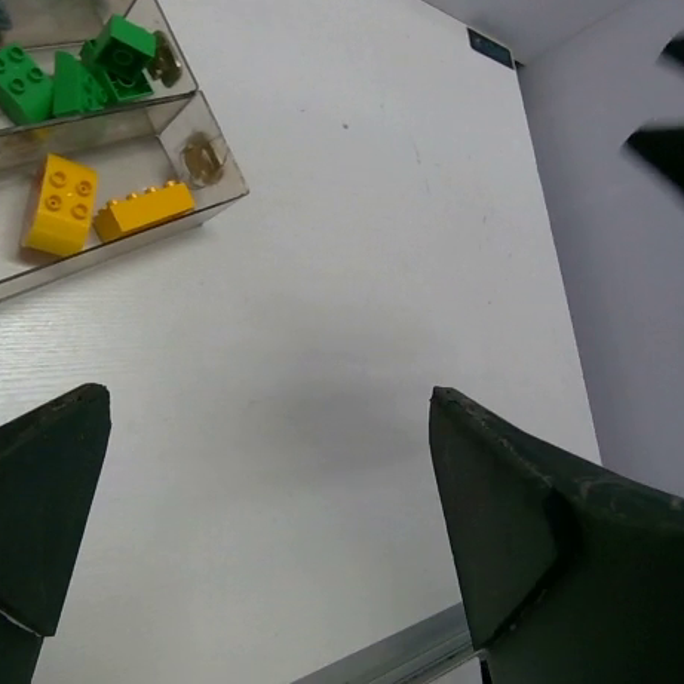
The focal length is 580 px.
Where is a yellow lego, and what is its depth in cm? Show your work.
Position in the image: (144, 209)
Opposite edges: (136, 193), (149, 228)
Size in pixels = √((149 - 136)² + (228 - 193)²) = 37 px
Actual size ≈ 2.5 cm
Depth = focal length × actual size / size in pixels = 580 × 2.5 / 37 = 39.2 cm
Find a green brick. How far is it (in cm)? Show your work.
Position in the image: (125, 46)
Opposite edges: (109, 73), (137, 27)
Size in pixels = √((137 - 109)² + (73 - 27)²) = 54 px
Actual size ≈ 3.7 cm
Depth = focal length × actual size / size in pixels = 580 × 3.7 / 54 = 39.7 cm
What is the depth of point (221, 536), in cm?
41.9
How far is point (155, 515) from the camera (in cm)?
39.3
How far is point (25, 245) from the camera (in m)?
0.36
